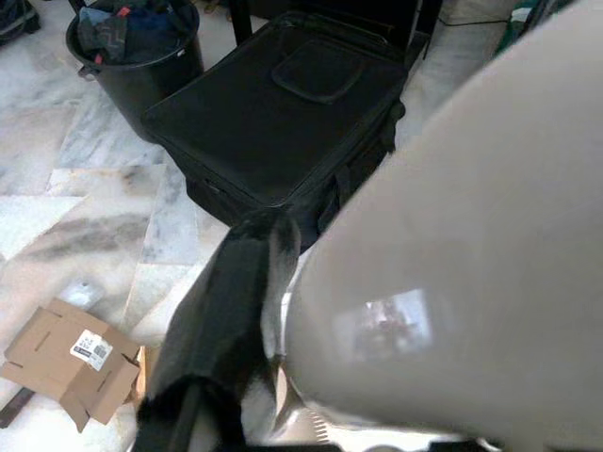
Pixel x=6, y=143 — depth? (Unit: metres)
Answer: 1.059 m
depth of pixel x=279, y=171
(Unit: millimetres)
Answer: 664 mm
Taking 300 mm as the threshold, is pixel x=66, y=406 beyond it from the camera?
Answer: Yes
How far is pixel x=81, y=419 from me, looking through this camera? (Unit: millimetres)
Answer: 659 mm
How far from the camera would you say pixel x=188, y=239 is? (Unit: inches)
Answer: 34.8 in
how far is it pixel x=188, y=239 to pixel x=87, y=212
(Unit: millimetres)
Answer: 278 mm
